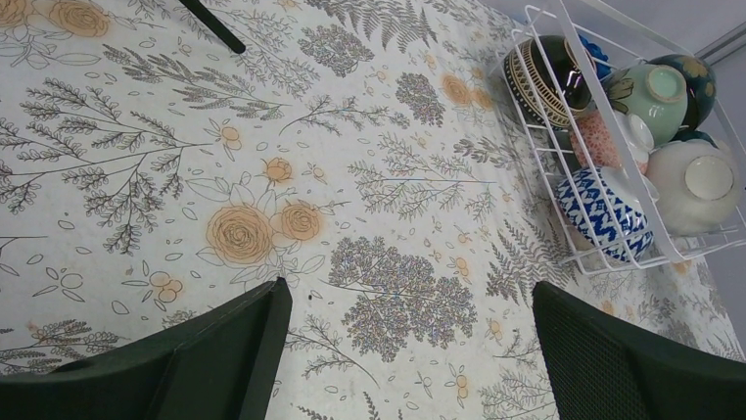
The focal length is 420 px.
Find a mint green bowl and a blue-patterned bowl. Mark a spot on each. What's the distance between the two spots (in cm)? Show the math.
Mint green bowl: pixel (644, 88), depth ≈ 52.2 cm
Blue-patterned bowl: pixel (632, 220), depth ≈ 40.0 cm
Offset across the image ≈ 18.7 cm
Depth offset = 52.2 - 40.0 = 12.2 cm
Straight-line distance = √(offset across the image² + depth offset²) = √(18.7² + 12.2²) = 22.3 cm
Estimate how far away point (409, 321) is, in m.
0.306
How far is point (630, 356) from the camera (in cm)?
8.1
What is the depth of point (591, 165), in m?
0.391
